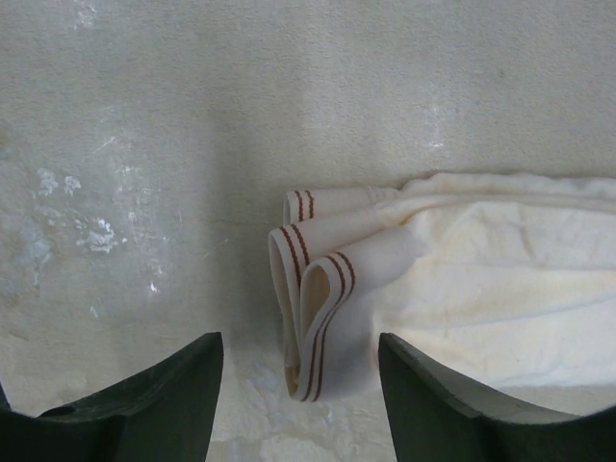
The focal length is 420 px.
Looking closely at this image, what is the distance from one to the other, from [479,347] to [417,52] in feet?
0.377

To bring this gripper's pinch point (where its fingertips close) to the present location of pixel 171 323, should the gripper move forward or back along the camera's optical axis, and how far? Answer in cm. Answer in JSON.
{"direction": "forward", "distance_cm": 2.0}

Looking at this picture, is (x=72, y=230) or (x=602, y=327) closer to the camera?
(x=72, y=230)

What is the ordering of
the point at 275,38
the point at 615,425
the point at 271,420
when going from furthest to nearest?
the point at 271,420, the point at 275,38, the point at 615,425

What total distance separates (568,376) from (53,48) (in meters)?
0.237

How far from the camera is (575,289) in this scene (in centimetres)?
16.0

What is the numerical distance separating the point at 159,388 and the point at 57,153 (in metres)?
0.099

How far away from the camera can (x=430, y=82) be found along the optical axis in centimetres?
15.0

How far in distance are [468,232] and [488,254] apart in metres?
0.013

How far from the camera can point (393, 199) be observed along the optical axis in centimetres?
14.6

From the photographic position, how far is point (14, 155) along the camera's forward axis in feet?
0.463

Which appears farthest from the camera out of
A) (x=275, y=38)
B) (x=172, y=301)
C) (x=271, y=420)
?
(x=271, y=420)

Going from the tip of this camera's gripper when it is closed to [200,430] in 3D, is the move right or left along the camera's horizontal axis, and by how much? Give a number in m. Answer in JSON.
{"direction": "left", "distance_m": 0.025}

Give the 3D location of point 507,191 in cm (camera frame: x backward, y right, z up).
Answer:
(-15.4, 7.4, 1.5)

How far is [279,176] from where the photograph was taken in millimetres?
154

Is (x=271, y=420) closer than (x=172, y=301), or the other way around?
(x=172, y=301)

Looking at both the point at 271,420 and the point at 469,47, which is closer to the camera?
the point at 469,47

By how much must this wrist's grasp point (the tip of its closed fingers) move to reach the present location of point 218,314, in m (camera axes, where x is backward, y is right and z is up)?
(-0.021, -0.033, 0.005)

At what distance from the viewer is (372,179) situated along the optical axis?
0.517ft

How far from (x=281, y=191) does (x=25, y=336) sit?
11.5 cm

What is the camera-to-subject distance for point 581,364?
17.9cm

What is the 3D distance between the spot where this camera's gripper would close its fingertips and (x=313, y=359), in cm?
1.0

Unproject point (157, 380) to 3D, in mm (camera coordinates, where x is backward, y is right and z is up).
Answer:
(-91, -33, -33)

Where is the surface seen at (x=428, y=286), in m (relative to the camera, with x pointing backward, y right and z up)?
(-0.150, 0.043, -0.020)

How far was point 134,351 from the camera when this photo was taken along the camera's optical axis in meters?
0.167

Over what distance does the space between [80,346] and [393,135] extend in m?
0.147

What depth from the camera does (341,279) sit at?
12.3cm
